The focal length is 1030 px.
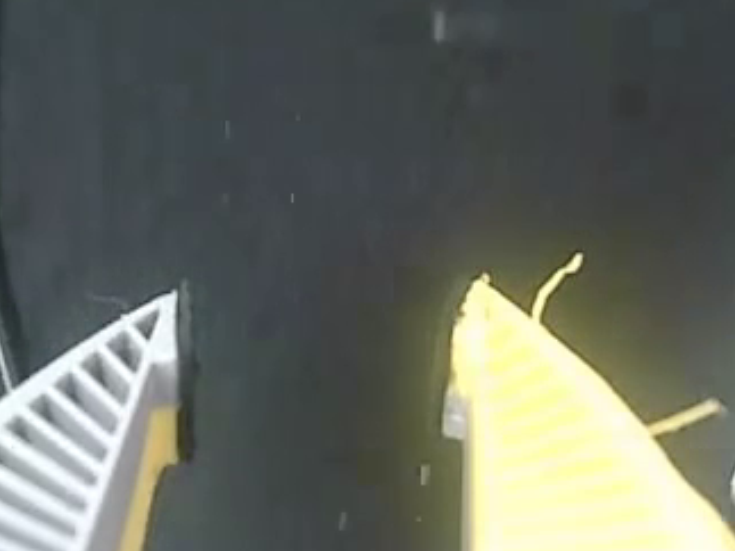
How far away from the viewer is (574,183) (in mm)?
200

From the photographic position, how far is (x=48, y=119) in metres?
0.189

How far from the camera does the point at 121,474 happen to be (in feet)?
0.317

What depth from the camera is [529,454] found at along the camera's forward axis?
96mm

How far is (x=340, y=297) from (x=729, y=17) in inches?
3.95

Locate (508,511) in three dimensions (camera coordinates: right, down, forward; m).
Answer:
(0.012, 0.020, 0.091)

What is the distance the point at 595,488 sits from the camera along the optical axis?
0.092 metres

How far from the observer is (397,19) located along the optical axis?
204 mm

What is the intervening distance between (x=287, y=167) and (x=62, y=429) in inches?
3.90

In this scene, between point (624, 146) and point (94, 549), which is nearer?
point (94, 549)

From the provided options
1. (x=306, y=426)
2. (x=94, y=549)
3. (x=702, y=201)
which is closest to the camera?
(x=94, y=549)

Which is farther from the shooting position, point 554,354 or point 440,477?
point 440,477

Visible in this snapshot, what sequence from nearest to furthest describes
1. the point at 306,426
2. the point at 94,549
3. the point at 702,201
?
the point at 94,549 < the point at 306,426 < the point at 702,201

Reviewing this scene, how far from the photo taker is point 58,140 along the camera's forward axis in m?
0.189

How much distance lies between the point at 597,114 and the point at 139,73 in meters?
0.089

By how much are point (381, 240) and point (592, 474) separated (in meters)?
0.103

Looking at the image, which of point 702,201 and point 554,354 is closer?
point 554,354

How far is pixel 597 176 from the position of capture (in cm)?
20.1

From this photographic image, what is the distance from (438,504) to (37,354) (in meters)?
0.073

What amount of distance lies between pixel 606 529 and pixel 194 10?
0.469ft

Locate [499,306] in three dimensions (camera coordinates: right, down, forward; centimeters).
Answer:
(1.4, 0.3, 11.6)

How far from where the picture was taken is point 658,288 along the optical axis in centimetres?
19.7

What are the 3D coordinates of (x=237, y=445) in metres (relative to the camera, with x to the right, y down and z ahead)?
(-0.022, 0.029, 0.180)
